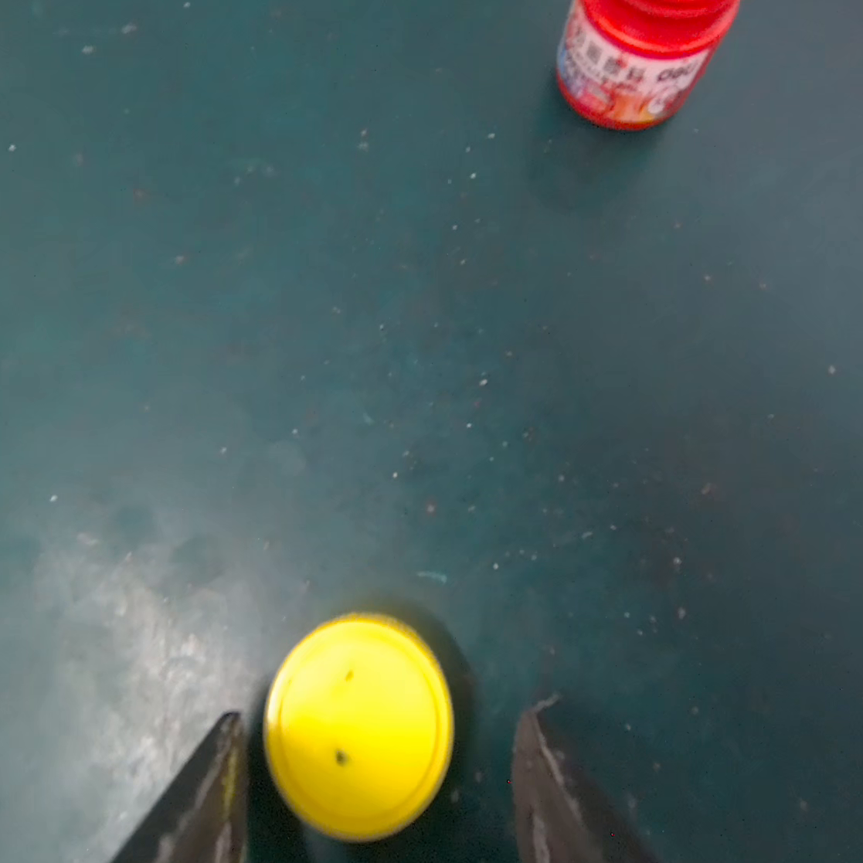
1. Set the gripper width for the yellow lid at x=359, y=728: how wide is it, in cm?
Just about 3.4 centimetres.
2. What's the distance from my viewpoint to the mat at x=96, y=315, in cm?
12.3 centimetres or so.
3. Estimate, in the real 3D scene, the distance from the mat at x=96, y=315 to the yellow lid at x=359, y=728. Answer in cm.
I'd say 10.3 centimetres.
